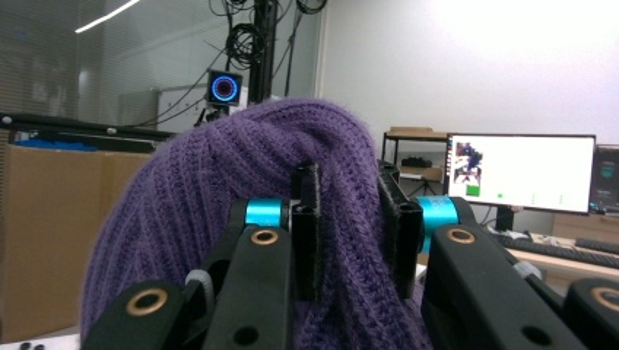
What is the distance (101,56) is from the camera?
2264 millimetres

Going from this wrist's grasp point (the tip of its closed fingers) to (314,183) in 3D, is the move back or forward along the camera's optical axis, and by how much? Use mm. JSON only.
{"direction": "back", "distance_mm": 20}

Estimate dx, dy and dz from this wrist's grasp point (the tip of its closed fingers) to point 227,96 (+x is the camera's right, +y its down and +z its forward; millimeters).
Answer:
(-326, -304, 1106)

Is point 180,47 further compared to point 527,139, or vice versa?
point 180,47

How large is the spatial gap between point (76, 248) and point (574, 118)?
3.424m

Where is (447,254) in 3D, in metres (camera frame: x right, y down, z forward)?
(0.029, 0.017, 0.067)

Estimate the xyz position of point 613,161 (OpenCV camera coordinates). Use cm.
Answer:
(139.3, -6.0, 144.4)

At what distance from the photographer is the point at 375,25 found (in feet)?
10.774

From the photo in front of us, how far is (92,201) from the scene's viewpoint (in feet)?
5.294

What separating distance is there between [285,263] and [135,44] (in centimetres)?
286.1

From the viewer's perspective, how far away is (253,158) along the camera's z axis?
10.6 cm

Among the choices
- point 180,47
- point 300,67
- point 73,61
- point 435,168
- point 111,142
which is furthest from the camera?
point 300,67

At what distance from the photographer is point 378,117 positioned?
3.321m

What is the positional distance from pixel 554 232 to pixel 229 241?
2.669 metres

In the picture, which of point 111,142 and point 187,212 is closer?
point 187,212

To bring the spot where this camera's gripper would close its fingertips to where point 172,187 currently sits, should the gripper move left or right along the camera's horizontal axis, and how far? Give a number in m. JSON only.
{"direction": "left", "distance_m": 0.053}

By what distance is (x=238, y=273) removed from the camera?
0.202ft

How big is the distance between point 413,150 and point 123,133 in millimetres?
2891

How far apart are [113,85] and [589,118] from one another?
3.578 metres

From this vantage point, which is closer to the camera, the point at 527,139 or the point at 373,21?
the point at 527,139

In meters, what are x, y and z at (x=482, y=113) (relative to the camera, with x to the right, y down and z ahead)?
(1.522, -0.540, 2.779)

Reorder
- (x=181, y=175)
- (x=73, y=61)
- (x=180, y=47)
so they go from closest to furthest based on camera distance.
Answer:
(x=181, y=175), (x=73, y=61), (x=180, y=47)

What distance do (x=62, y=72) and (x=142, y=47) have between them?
568 mm

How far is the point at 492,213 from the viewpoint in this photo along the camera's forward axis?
2.709 m

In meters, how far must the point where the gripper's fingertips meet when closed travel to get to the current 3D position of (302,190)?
0.026

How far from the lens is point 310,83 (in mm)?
3583

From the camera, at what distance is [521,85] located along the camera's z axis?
2.614 meters
